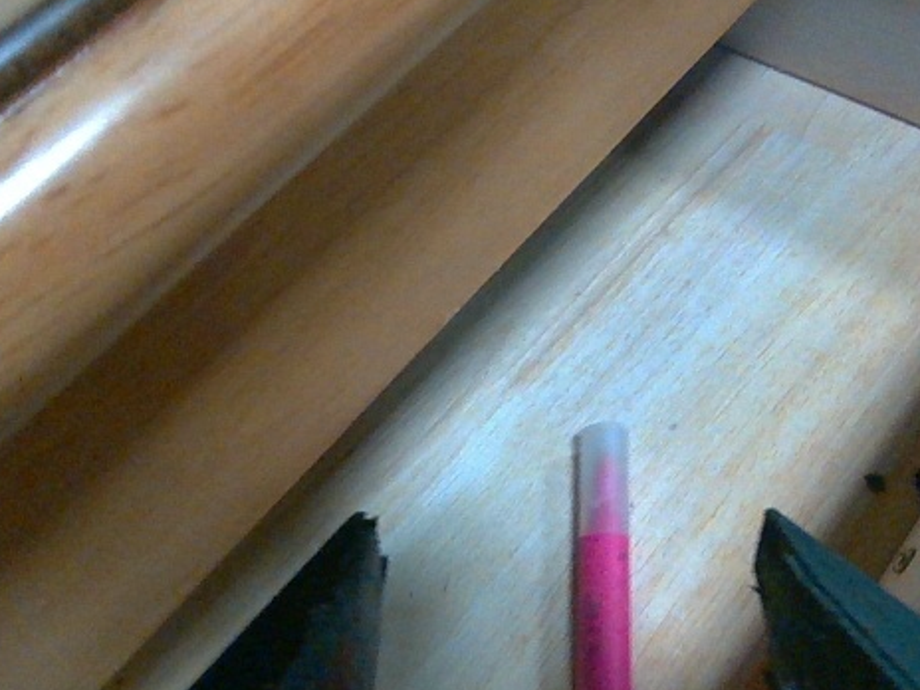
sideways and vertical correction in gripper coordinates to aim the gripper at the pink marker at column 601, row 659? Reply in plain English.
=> Aligning the claw with the pink marker at column 601, row 659 in gripper coordinates takes 2.4 centimetres to the right and 10.5 centimetres down.
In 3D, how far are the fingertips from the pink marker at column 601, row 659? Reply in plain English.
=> Right now, the pink marker at column 601, row 659 is 13.0 centimetres from the gripper tips.
